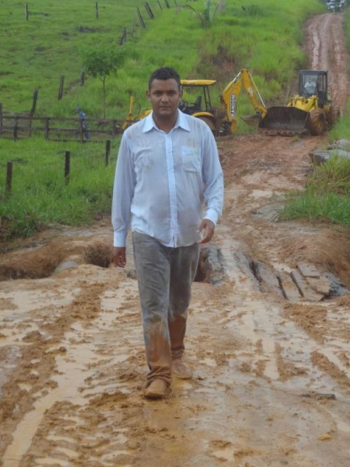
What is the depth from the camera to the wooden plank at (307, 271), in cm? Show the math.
Opposite edges: (298, 270), (319, 271)
True size parallel to the image plane ≈ 25.9 cm
Size in pixels = sqrt((319 - 298)^2 + (271 - 270)^2) = 21 px
Focal length ≈ 770 px
Depth = focal length * true size / size in pixels = 770 * 25.9 / 21 = 949.7 cm
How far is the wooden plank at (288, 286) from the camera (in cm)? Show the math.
Opposite edges: (281, 270), (295, 301)
True size parallel to the image plane ≈ 40.4 cm
Size in pixels = sqrt((295 - 281)^2 + (301 - 270)^2) = 34 px
Depth = focal length * true size / size in pixels = 770 * 40.4 / 34 = 914.9 cm
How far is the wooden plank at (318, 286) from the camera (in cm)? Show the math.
Opposite edges: (307, 282), (330, 282)
True size parallel to the image plane ≈ 26.9 cm
Size in pixels = 330 - 307 = 23 px
Depth = focal length * true size / size in pixels = 770 * 26.9 / 23 = 900.6 cm
